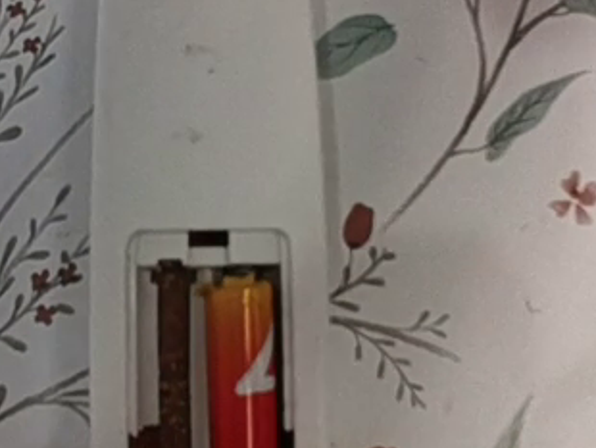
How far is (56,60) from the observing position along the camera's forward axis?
12.2 cm

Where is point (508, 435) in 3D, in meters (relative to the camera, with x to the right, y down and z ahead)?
(0.039, 0.039, 0.113)

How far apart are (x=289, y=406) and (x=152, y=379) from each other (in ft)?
0.067

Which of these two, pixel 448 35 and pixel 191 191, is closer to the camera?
pixel 191 191

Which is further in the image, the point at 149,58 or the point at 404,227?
the point at 404,227

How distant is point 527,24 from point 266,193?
74 millimetres

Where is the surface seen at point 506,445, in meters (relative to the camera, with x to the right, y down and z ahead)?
(0.039, 0.040, 0.113)

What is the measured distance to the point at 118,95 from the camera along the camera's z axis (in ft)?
0.312

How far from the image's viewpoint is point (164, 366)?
0.312 ft

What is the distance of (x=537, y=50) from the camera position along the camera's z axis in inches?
5.07

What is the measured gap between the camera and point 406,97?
12.5 centimetres

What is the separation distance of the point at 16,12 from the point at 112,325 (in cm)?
7.5

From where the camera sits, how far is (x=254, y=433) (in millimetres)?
91

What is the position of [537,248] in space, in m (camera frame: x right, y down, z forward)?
(0.046, 0.005, 0.120)

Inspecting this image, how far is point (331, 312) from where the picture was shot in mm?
115

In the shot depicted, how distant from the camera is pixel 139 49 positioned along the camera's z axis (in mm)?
96

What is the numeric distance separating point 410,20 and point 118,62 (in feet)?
0.205

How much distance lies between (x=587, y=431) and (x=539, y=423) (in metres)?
0.011

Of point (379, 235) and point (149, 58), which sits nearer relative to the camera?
point (149, 58)

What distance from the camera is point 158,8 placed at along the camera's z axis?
0.320 feet
